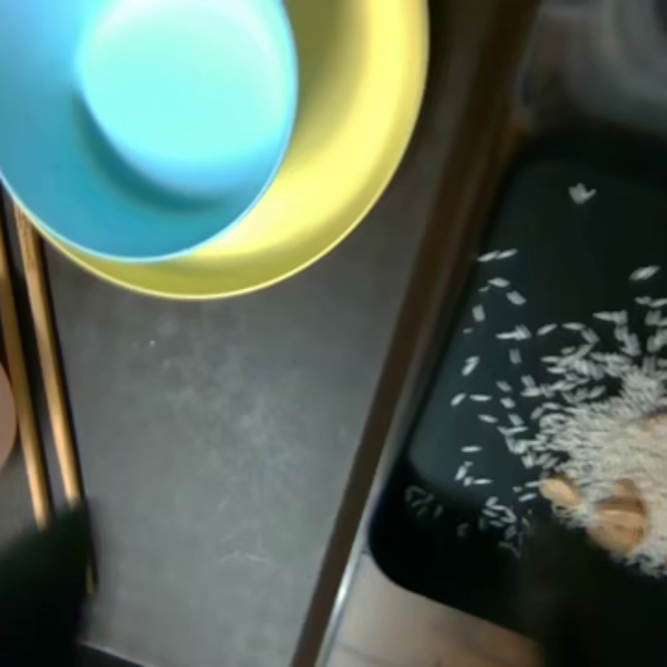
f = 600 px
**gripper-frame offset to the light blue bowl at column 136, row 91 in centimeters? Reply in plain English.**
Shift 7.2 cm to the left, 5.8 cm up and 20.0 cm forward.

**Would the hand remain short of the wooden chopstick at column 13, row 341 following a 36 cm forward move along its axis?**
no

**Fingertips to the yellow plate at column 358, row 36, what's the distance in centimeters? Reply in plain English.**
Roughly 20.1 cm.

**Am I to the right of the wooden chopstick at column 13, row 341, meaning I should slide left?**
yes

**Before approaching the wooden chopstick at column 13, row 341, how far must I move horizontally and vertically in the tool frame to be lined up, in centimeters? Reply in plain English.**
The sideways and vertical offset from the gripper's axis to the wooden chopstick at column 13, row 341 is 14.1 cm to the left and 5.4 cm down.

